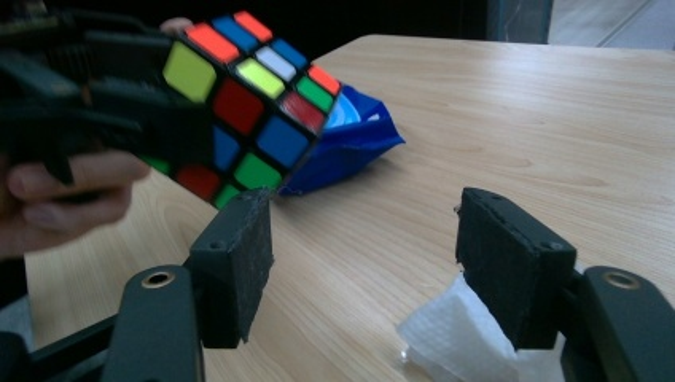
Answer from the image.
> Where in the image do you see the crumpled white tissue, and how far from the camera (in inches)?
(x=452, y=335), 6.9 inches
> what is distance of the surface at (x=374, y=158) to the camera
The depth of the surface at (x=374, y=158) is 11.9 inches.
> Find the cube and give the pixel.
(x=241, y=104)
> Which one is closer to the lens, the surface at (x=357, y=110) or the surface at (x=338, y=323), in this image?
Of the two, the surface at (x=357, y=110) and the surface at (x=338, y=323), the one nearest the camera is the surface at (x=338, y=323).
